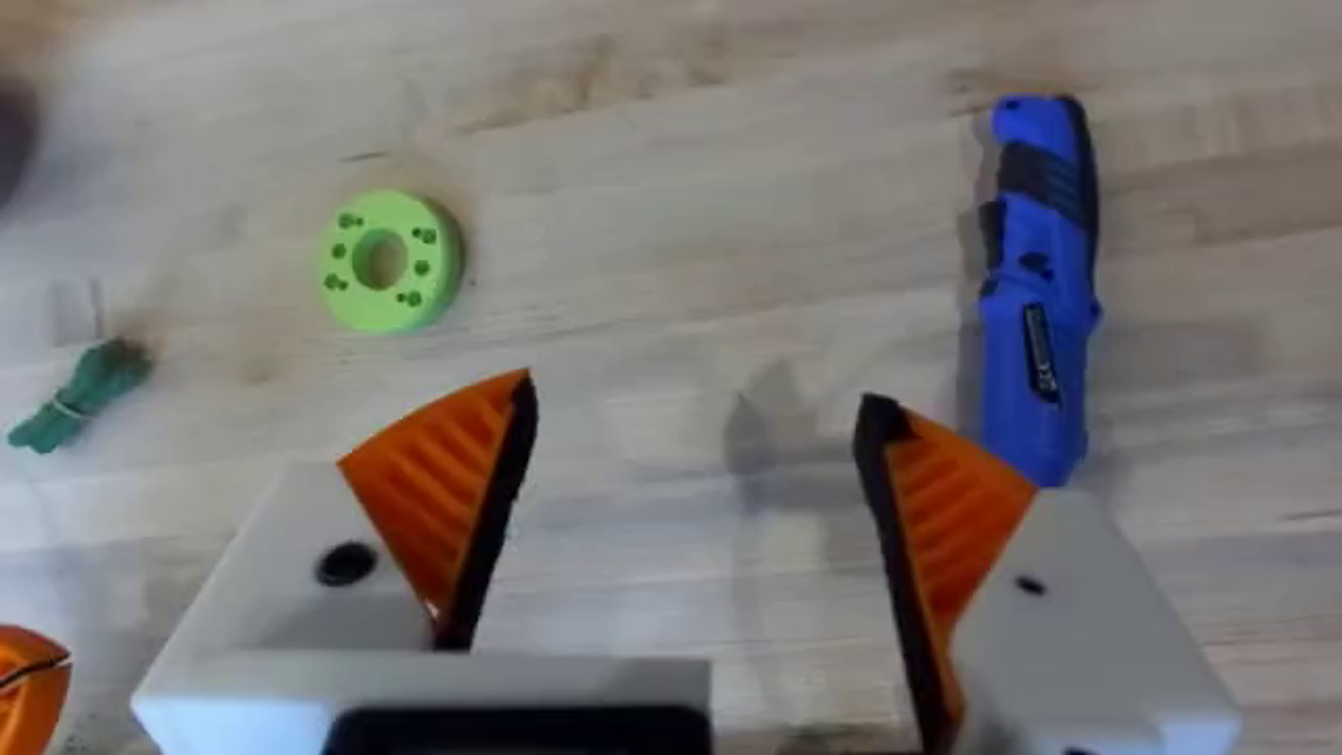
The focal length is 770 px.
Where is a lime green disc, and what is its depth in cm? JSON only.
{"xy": [388, 263], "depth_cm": 47.7}
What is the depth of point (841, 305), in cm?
42.1
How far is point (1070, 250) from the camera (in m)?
0.36
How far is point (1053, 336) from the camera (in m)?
0.36
